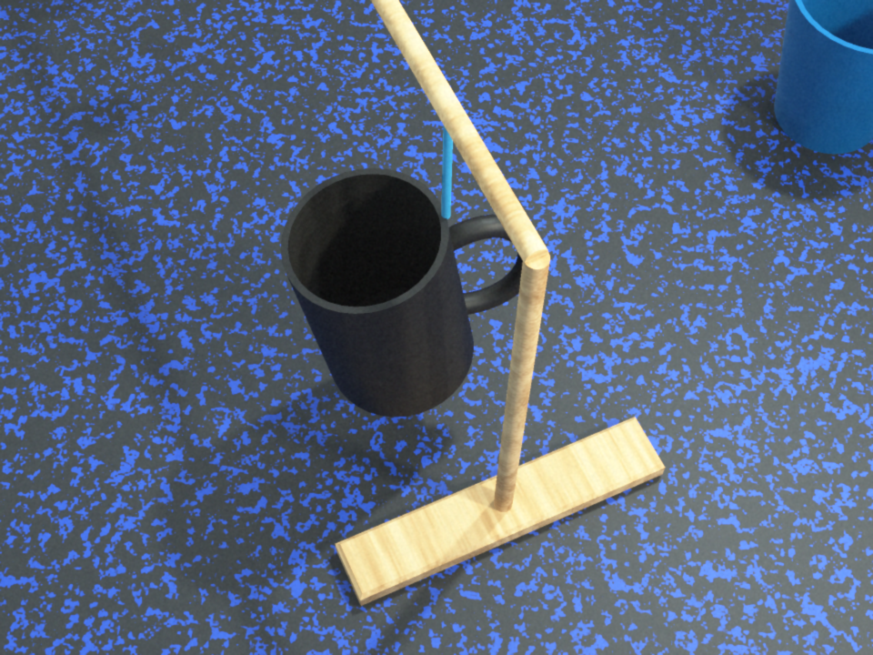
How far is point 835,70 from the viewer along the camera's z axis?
681mm

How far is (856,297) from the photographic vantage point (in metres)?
0.701

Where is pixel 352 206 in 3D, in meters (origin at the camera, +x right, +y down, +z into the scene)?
(-0.036, -0.052, 0.564)

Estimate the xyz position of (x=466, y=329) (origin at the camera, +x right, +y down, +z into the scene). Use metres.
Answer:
(0.014, 0.001, 0.589)

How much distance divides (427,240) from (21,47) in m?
0.342

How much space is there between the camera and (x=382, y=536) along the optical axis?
0.618 meters

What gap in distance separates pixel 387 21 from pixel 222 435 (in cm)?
25.0

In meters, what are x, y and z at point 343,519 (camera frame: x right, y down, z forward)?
(-0.045, 0.092, 0.635)

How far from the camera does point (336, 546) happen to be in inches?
24.34

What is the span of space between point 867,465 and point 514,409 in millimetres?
220

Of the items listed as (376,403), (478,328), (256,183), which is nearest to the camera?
(376,403)

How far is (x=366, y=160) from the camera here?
0.743 m

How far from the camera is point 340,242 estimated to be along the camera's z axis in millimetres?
581

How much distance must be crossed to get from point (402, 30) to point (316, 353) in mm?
233

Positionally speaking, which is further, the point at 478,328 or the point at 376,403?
the point at 478,328

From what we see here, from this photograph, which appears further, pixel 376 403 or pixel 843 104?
pixel 843 104

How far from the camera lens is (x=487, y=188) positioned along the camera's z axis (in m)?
0.454

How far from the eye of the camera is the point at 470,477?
646 mm

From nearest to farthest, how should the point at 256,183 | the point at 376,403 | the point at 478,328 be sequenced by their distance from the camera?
the point at 376,403 < the point at 478,328 < the point at 256,183

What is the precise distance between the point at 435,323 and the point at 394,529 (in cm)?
12.4

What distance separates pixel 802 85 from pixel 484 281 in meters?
0.201

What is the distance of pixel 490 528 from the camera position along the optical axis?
2.036ft

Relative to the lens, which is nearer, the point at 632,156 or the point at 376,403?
the point at 376,403
